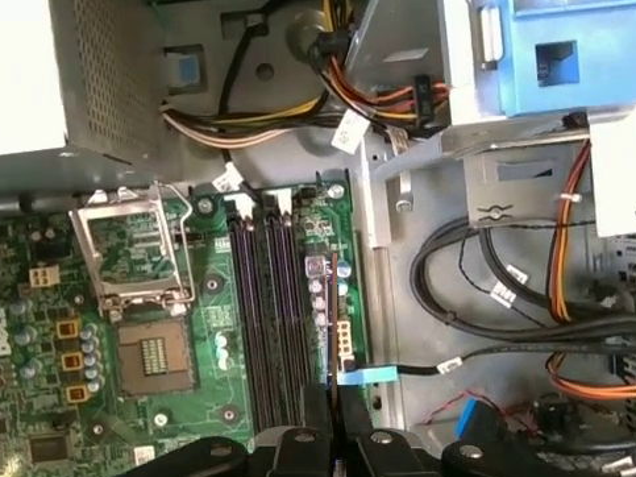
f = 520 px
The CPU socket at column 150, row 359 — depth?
28.4 centimetres.
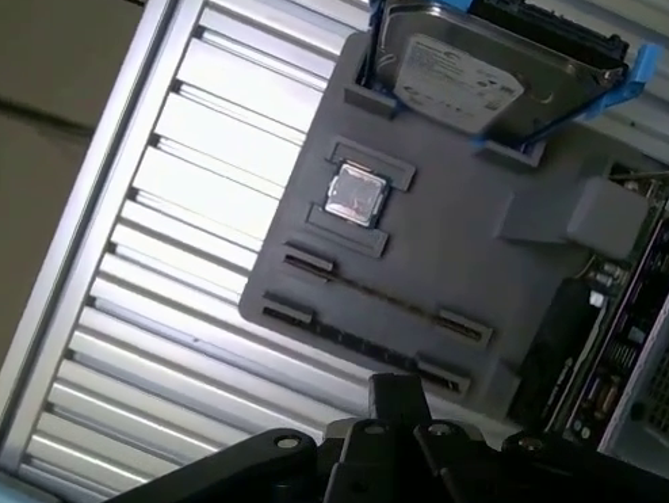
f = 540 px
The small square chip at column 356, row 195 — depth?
34.3 centimetres.
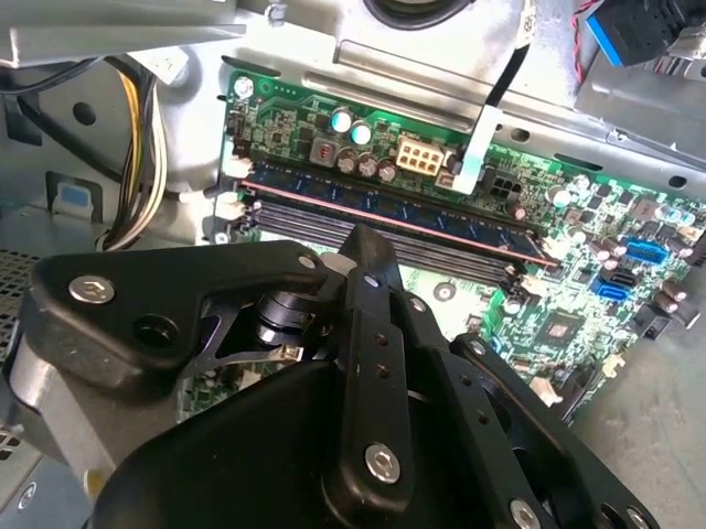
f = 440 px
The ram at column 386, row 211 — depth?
18.2 centimetres.
